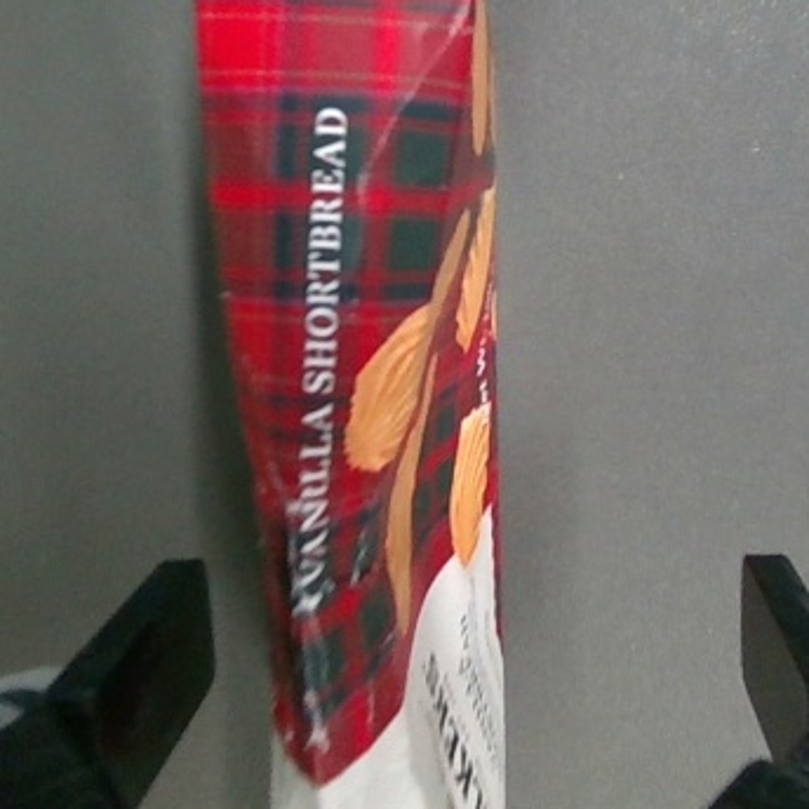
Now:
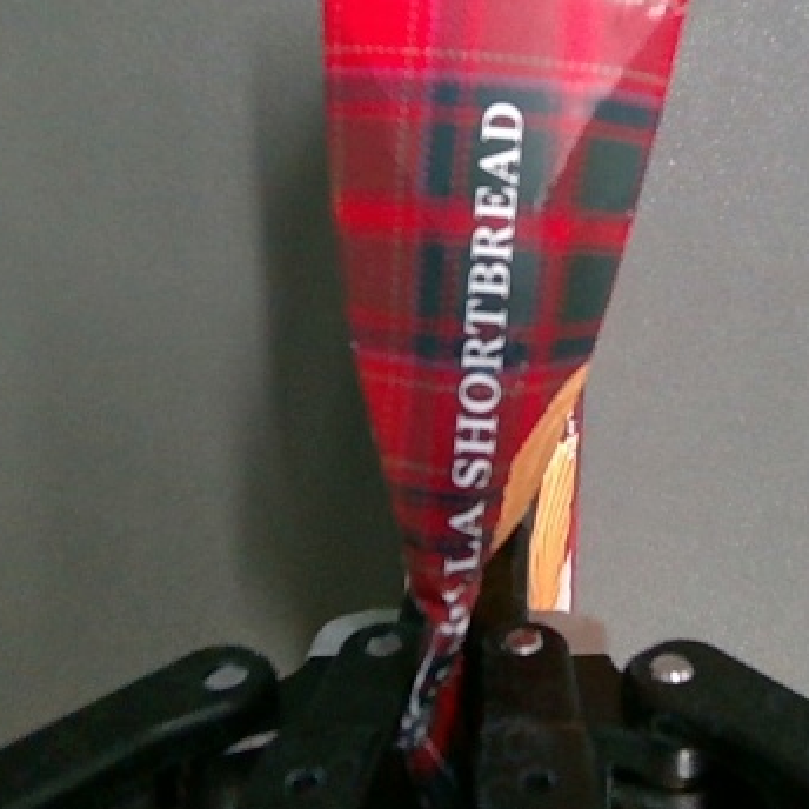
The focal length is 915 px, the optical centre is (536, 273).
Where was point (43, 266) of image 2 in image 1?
[76, 265]
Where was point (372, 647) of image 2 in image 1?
on the gripper
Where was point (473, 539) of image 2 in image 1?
moved
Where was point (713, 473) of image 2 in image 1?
[658, 446]
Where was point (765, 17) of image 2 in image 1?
[701, 52]
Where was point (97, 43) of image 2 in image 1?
[125, 72]
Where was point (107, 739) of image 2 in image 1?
on the gripper
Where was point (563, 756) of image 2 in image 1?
on the gripper
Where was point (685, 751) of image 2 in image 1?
on the gripper
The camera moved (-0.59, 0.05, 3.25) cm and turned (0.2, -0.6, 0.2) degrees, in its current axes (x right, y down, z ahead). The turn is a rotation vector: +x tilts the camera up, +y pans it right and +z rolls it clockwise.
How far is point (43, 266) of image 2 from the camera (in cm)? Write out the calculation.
Match in image 1: (76, 265)
Lens distortion: small
With the camera's turn undone = (76, 265) rotated by (-0.2, 0.6, -0.2) degrees = (88, 270)
Disparity in x = 88 - 43 = 45 px
Pixels from centre = 88 - 536 = -448 px
Depth = (focal length × move right - pixels from centre × move ahead) / disparity = (915 × (-0.59) - (-448) × 3.25) / 45 = (-539.85 - (-1456)) / 45 = 916.15 / 45 = 20.4 cm
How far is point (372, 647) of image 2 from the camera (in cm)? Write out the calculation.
Match in image 1: it moves with the camera, so can't triangulate
Estimated depth ≈ 11.6 cm
